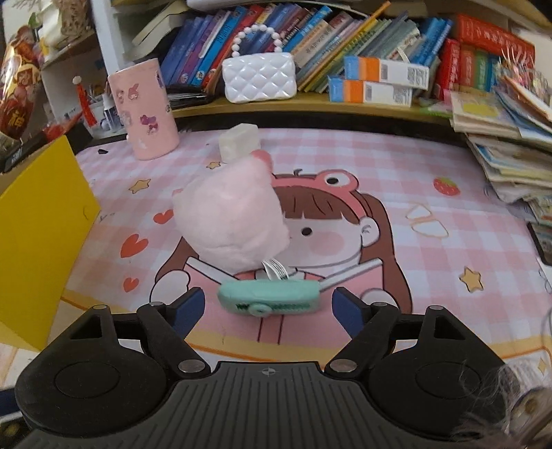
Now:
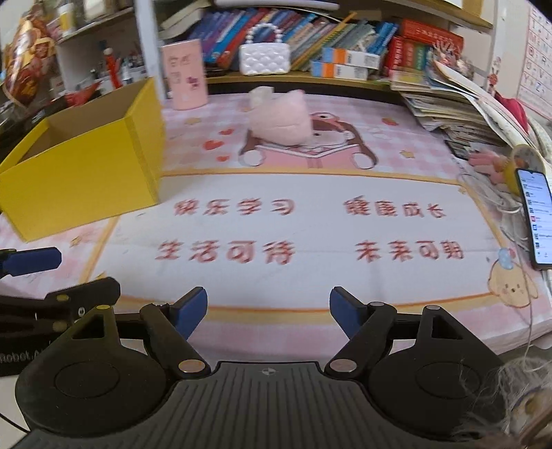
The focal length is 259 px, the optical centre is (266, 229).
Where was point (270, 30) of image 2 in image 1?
[267, 35]
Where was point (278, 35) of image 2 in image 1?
[277, 41]
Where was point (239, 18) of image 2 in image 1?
[224, 23]
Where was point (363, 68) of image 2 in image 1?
[405, 88]
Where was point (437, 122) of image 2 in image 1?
[520, 190]
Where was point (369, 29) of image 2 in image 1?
[411, 28]
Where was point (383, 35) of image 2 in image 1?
[432, 37]
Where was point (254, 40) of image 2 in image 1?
[241, 51]
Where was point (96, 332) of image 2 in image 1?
on the gripper
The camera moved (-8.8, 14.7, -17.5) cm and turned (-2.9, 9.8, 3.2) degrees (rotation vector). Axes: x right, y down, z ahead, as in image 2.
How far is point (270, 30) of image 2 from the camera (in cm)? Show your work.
Match in image 1: (267, 35)
Lens distortion: too large to triangulate
Depth by eye ≈ 50.5 cm
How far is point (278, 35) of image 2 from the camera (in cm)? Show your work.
Match in image 1: (277, 41)
Lens distortion: too large to triangulate
Depth by eye ≈ 50.3 cm
